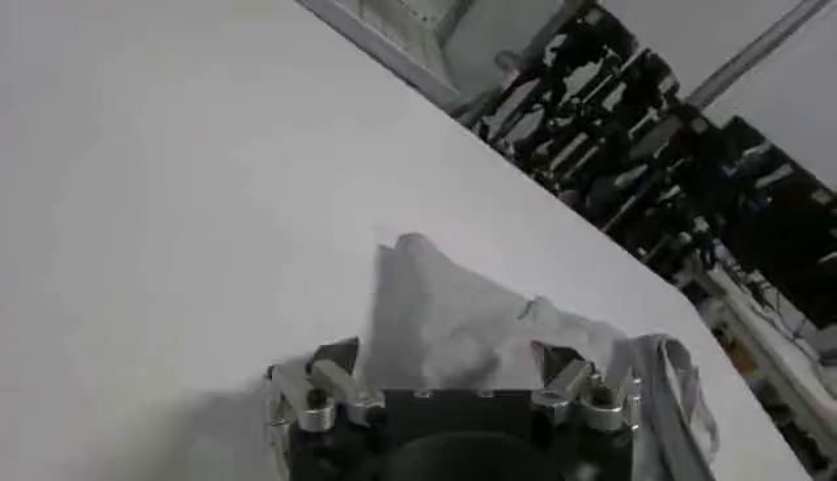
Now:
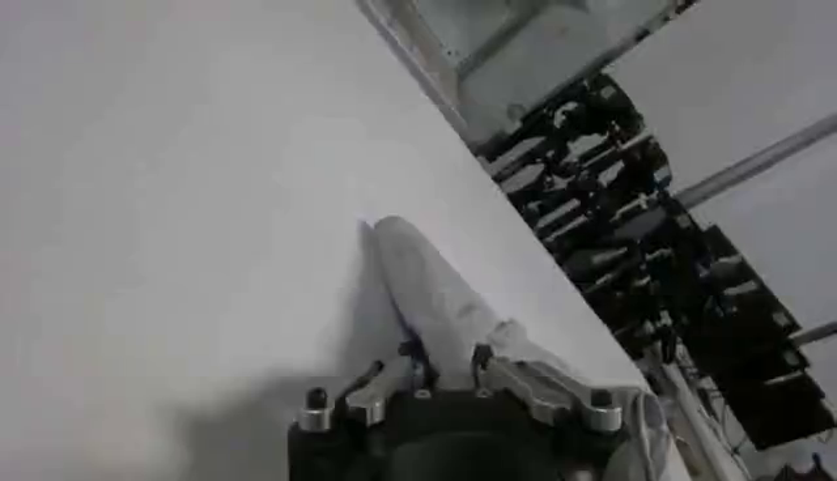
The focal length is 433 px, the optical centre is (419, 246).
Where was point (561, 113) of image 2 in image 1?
[550, 50]
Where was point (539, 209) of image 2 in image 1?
[549, 151]
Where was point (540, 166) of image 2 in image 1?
[539, 112]
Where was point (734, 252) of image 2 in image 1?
[760, 140]
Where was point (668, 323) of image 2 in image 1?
[704, 227]
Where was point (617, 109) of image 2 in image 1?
[607, 31]
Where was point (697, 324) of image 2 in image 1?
[735, 222]
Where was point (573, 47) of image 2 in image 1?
out of view
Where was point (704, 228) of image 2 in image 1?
[721, 125]
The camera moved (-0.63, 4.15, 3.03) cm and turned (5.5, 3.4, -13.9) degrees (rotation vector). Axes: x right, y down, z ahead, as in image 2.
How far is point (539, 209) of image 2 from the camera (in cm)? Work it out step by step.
Same point in image 1: (549, 151)
Lens distortion: small
Corrected for the turn = (549, 151) rotated by (-5.5, -3.4, 13.9) degrees = (534, 224)
Shift in y = 224 − 209 = 15 px
Pixels from centre = 224 − 246 = -22 px
Depth = (focal length × move down − pixels from centre × move ahead) / shift = (433 × 4.15 − (-22) × 3.03) / 15 = (1796.95 − (-66.66)) / 15 = 1863.61 / 15 = 124.2 cm
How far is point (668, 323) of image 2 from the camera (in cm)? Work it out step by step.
Same point in image 1: (704, 227)
Lens distortion: small
Corrected for the turn = (704, 227) rotated by (-5.5, -3.4, 13.9) degrees = (662, 332)
Shift in y = 332 − 323 = 9 px, too small to triangulate
Estimated depth ≈ 144.2 cm
